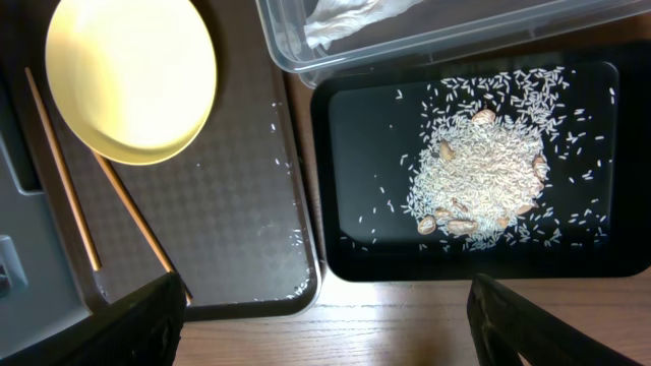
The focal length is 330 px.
Depth reading at the point at (140, 154), in m?
Answer:
0.35 m
Depth reading at the point at (538, 117), in m?
Answer:
0.29 m
Depth reading at the point at (74, 19), in m?
Answer:
0.33 m
Depth reading at the point at (429, 278), in m?
Answer:
0.31 m
Depth reading at the point at (26, 344), in m?
Answer:
0.35 m
Depth reading at the point at (507, 63), in m?
Answer:
0.28 m
I'd like the distance from the camera to the point at (32, 19). Use m.
Answer:
0.35 m
